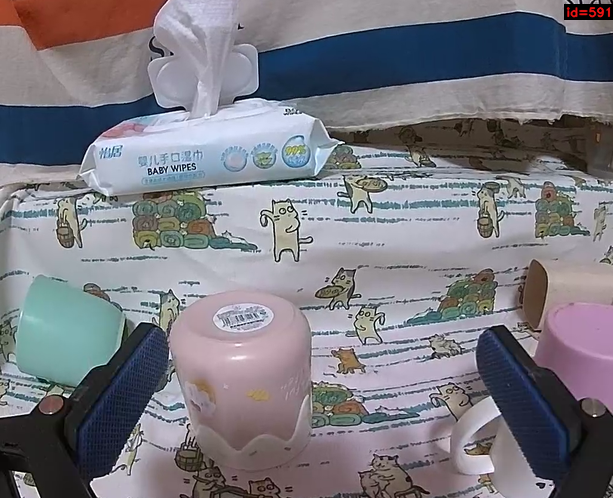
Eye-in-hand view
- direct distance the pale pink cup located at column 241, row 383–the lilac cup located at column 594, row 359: 6.6 in
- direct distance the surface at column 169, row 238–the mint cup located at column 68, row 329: 4.7 in
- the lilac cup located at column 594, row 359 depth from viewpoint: 4.6 in
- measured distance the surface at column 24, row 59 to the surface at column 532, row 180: 21.0 in
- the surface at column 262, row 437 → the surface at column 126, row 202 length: 8.6 in
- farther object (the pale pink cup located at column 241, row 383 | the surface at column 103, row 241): the surface at column 103, row 241
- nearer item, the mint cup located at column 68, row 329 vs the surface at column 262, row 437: the surface at column 262, row 437
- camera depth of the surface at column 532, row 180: 13.4 in
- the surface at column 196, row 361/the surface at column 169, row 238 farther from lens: the surface at column 169, row 238
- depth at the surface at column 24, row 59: 9.2 in
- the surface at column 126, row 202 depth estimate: 11.3 in
